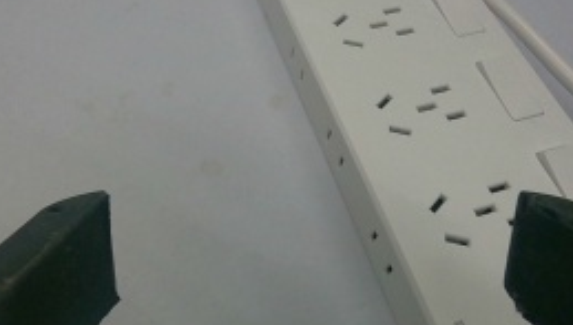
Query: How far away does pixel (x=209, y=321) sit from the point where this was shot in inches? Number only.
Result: 6.3
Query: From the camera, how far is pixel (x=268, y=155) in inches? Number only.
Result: 7.7
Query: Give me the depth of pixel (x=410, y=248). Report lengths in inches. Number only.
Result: 6.0
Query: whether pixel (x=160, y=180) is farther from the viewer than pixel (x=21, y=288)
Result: yes
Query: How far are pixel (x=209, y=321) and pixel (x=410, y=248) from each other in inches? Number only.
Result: 2.8
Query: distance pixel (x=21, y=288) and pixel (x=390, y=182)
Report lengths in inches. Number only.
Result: 4.9
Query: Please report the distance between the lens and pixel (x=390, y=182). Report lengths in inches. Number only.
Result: 6.5
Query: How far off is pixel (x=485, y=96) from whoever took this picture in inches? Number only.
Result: 7.3
